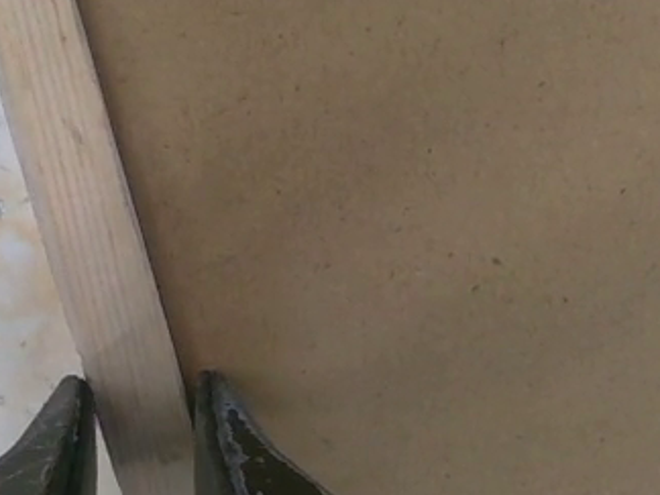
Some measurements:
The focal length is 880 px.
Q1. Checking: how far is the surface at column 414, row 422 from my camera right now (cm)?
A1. It's 16.6 centimeters away.

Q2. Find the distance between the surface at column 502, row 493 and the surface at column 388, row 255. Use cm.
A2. My estimate is 5.1 centimeters.

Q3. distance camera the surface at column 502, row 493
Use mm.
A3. About 172 millimeters from the camera.

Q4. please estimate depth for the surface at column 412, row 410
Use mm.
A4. Around 166 millimeters.

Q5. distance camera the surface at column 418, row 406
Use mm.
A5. Its depth is about 166 millimeters.

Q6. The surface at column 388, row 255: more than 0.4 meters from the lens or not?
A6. Nope.

